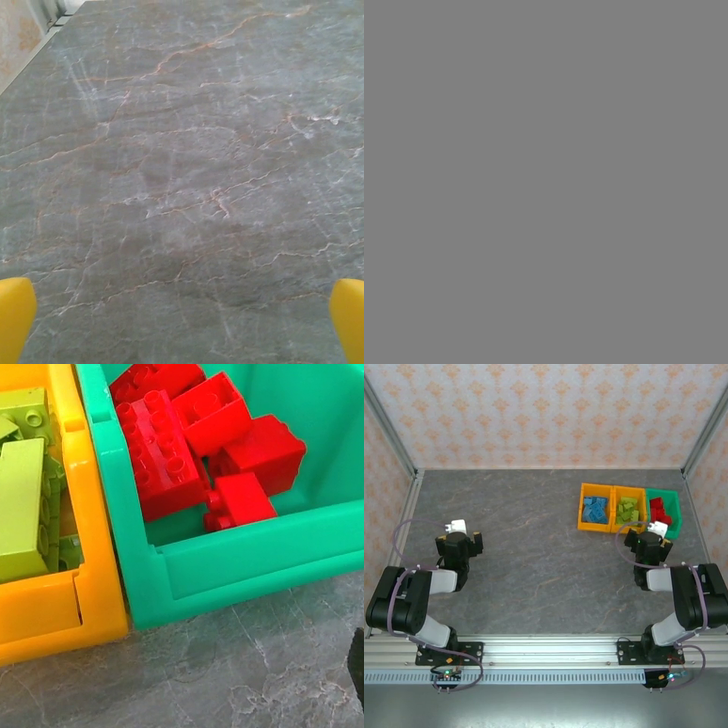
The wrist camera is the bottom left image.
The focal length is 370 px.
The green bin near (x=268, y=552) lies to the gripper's right.
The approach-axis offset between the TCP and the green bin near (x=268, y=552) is 5.0 centimetres.
